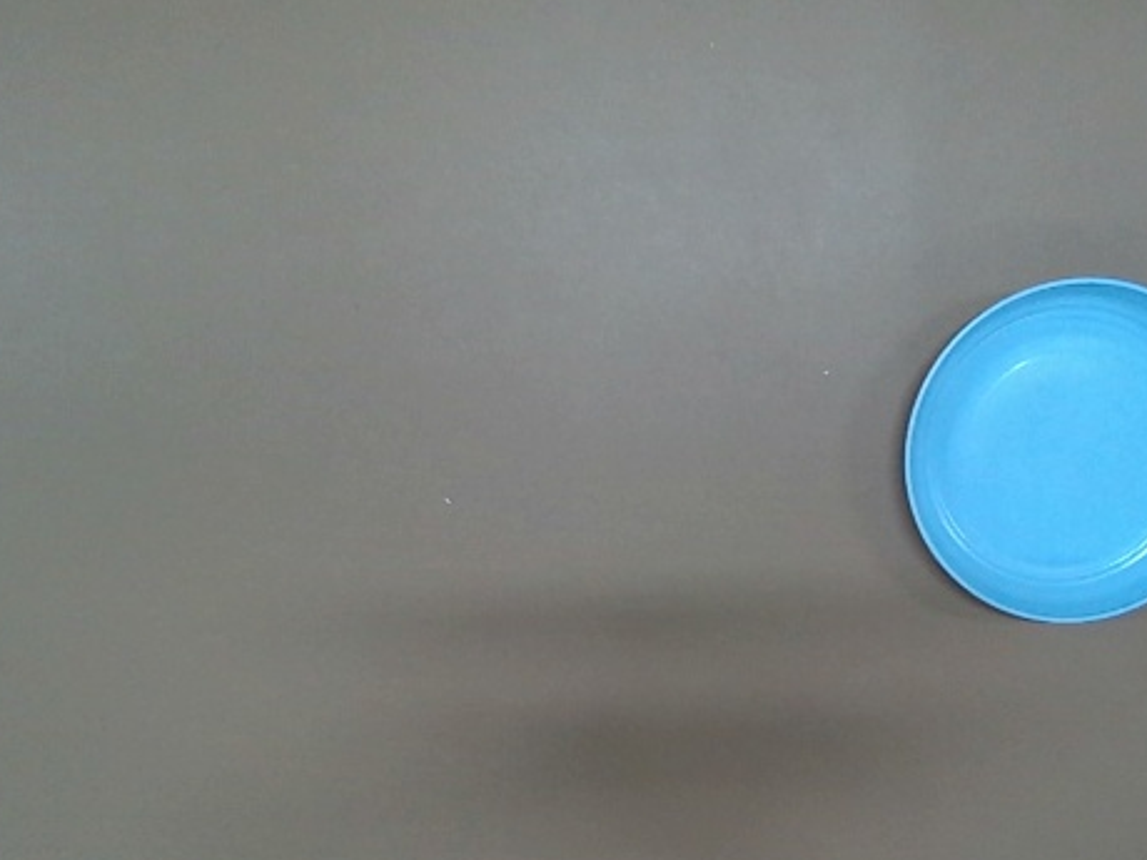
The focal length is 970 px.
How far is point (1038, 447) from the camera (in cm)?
56.8
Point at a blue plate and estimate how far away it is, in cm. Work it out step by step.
Location: (1075, 457)
Edges: (1077, 280), (1077, 621)
Size in the image = 621 - 280 = 341 px
Real size: about 19.6 cm
Distance from the camera = focal length * real size / size in the image = 970 * 19.6 / 341 = 55.8 cm
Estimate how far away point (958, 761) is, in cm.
60.8
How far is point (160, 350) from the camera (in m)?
0.567
